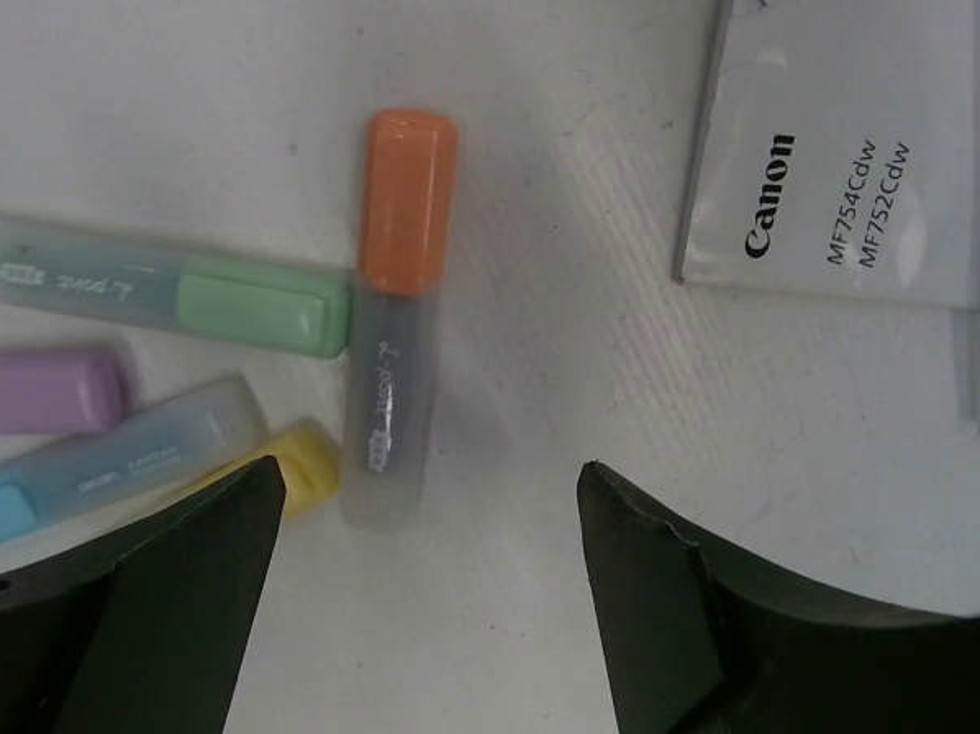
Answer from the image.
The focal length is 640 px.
Q1. Where does the orange-capped highlighter located at (394, 320) sit laterally compared with the fingertips in cm?
A1. left by 1.1 cm

Q2. Identify whether the printer booklet located at (833, 164) is left or right of the gripper in the image.
A2. right

Q3. Would moving the gripper 2 cm in its pointing direction leave it still before the orange-capped highlighter located at (394, 320)? (yes/no)
A3. yes

Q4. After a 4 cm push forward along its pointing axis, is the end effector still shy of the printer booklet located at (833, 164)? (yes/no)
A4. yes

